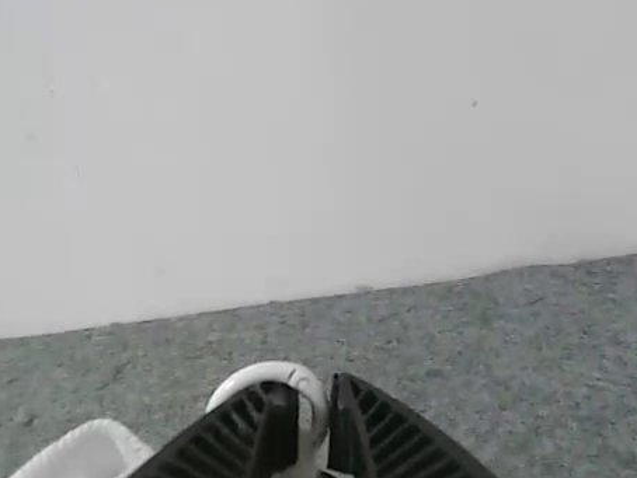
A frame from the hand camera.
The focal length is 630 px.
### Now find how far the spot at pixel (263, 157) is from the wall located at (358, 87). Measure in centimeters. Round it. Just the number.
8

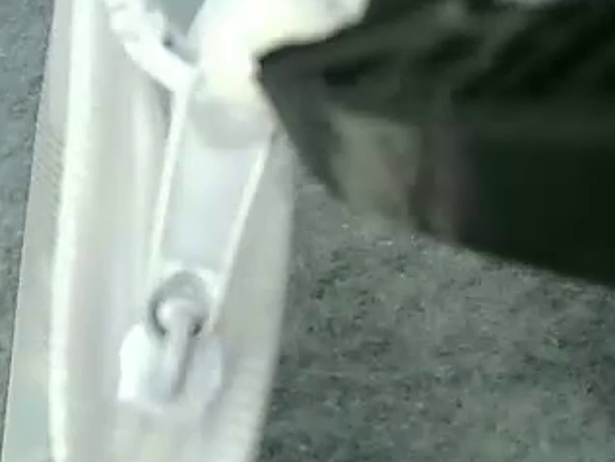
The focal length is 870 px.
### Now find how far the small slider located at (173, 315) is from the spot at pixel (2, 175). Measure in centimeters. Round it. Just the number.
27

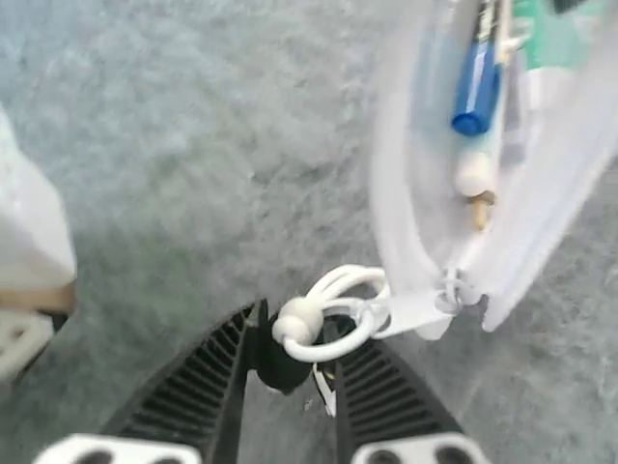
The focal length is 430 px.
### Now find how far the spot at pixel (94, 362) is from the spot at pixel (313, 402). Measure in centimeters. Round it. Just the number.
9

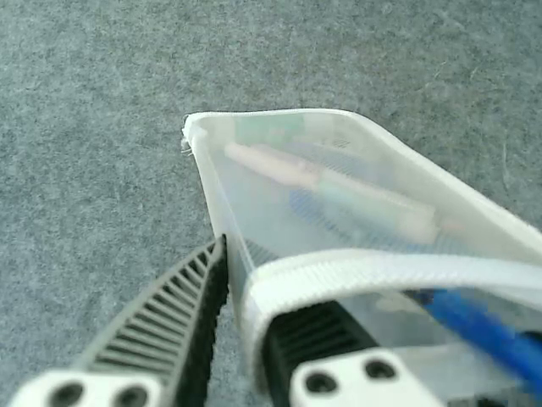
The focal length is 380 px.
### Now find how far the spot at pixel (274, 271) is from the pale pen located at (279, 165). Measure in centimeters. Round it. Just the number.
15

